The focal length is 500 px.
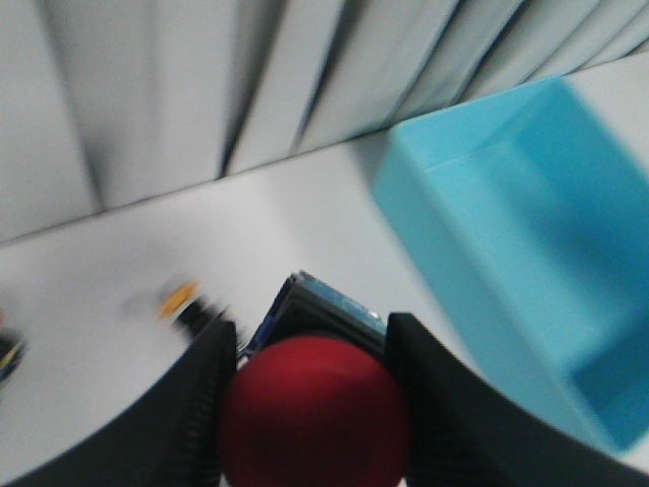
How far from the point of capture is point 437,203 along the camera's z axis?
0.435m

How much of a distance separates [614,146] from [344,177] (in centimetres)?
28.1

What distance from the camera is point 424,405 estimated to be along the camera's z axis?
0.293 ft

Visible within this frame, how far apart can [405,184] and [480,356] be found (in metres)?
0.171

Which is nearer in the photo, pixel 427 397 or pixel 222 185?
pixel 427 397

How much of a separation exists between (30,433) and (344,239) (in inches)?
12.13

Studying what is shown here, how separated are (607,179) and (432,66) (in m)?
0.224

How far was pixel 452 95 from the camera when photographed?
0.600 m

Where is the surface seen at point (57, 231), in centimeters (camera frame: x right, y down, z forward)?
(-23.9, 1.0, 44.8)

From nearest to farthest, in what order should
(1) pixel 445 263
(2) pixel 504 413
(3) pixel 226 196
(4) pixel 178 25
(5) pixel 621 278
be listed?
(2) pixel 504 413
(4) pixel 178 25
(1) pixel 445 263
(3) pixel 226 196
(5) pixel 621 278

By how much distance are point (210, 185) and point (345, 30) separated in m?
0.205

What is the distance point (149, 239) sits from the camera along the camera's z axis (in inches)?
18.31

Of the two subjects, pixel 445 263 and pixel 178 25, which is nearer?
pixel 178 25

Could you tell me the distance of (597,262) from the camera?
564 millimetres

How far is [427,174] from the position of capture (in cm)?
57.3

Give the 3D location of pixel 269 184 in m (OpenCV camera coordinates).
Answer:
(-0.059, -0.039, 0.526)

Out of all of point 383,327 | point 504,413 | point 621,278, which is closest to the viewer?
point 504,413

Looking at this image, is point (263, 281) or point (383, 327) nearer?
point (383, 327)

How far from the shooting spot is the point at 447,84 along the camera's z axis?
0.561 meters

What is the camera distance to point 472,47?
0.496 m

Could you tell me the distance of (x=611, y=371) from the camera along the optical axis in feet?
1.636

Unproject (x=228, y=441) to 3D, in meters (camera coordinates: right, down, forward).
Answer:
(-0.018, 0.040, 0.092)

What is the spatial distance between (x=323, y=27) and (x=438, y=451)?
333 mm
